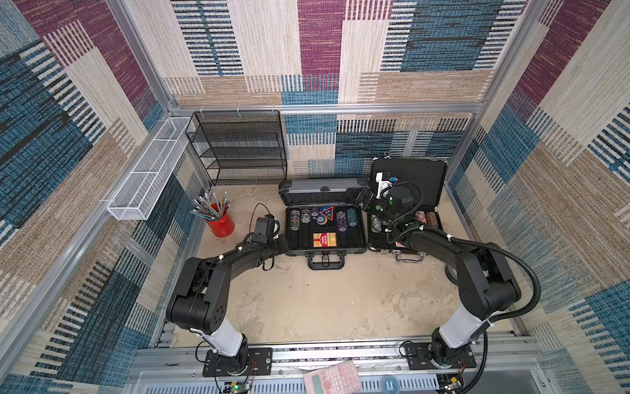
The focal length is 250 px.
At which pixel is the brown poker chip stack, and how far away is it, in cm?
(432, 224), 101.3 cm
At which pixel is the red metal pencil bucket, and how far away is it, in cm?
(223, 226), 97.9 cm
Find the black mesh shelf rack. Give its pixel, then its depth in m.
(236, 147), 1.121 m
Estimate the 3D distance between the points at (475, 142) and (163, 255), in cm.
130.4
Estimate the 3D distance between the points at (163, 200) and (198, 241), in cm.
22.4
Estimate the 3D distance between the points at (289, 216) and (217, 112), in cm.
48.6
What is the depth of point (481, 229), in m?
1.008
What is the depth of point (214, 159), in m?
1.135
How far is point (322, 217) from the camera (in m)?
1.072
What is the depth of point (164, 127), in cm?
88.0
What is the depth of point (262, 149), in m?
1.130
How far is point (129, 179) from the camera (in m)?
0.705
